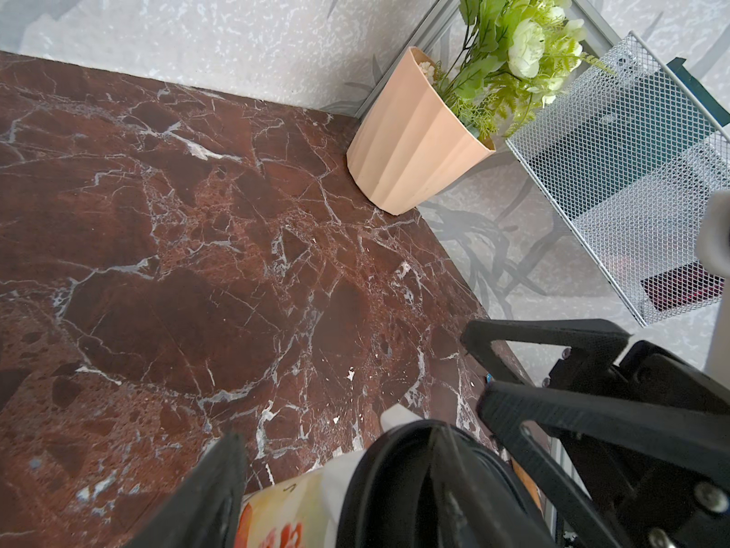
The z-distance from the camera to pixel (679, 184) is 478mm.
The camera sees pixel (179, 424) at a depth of 209mm.
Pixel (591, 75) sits 482mm from the camera.
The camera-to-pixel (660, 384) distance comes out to 151mm.
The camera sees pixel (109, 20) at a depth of 295mm.
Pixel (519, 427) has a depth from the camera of 122mm.
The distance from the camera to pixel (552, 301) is 665mm.
